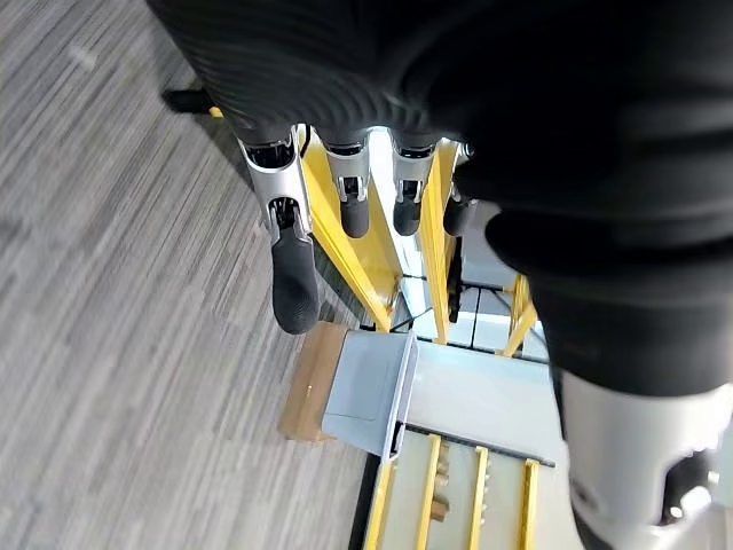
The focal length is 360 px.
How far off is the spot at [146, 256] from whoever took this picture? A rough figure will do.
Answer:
66 centimetres
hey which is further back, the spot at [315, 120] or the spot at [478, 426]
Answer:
The spot at [478, 426]
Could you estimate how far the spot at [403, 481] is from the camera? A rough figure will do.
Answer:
222 centimetres
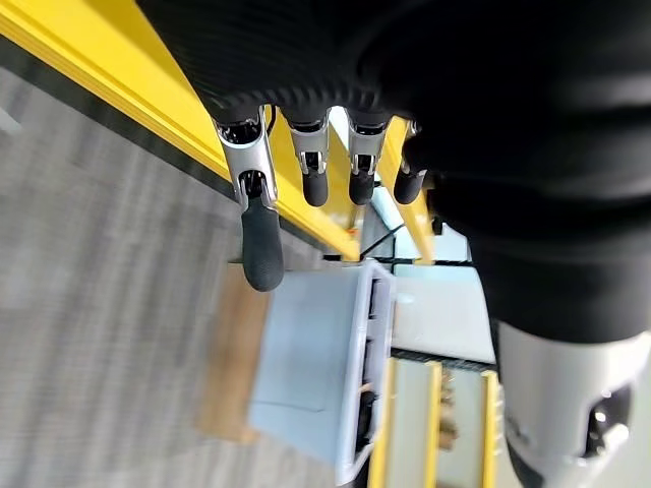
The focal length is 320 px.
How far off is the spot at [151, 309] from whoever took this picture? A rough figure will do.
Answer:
60 centimetres
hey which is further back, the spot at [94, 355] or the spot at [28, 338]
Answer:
The spot at [94, 355]
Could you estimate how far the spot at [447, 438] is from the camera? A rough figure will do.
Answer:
164 centimetres
